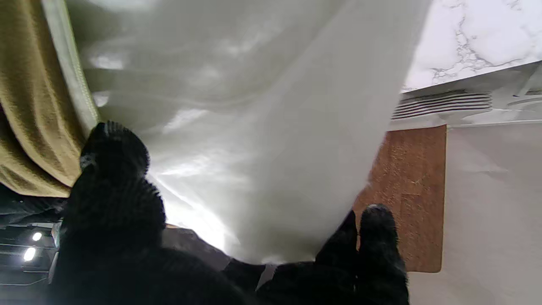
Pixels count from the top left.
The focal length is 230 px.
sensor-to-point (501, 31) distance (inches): 10.7
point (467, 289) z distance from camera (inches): 11.8
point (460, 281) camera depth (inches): 12.1
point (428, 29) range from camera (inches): 11.4
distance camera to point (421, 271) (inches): 13.2
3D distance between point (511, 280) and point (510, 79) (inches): 11.3
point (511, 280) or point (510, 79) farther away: point (510, 79)
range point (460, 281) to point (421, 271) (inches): 1.7
